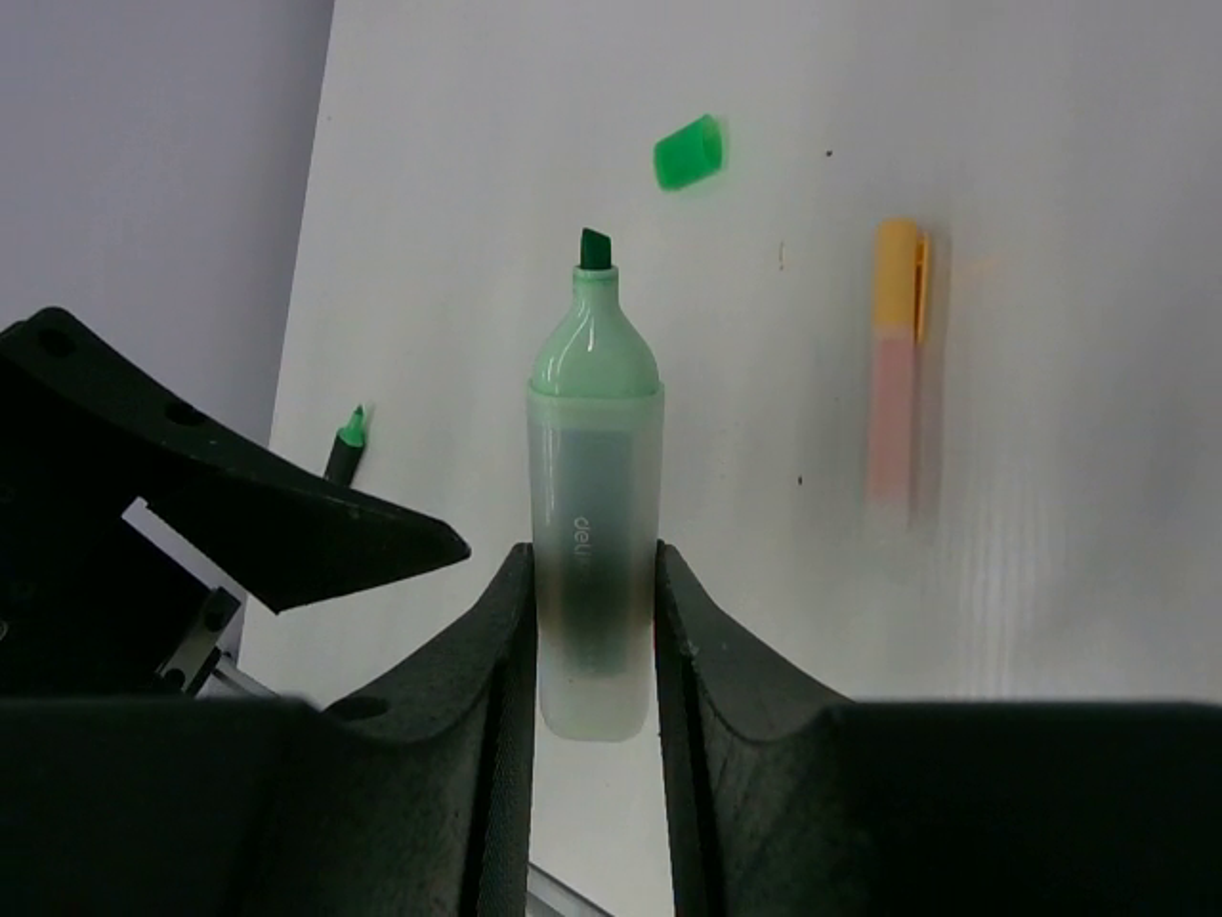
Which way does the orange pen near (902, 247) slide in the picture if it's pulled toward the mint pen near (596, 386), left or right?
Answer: Left.
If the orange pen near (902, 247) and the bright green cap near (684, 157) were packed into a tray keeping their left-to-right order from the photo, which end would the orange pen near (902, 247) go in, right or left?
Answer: Right.
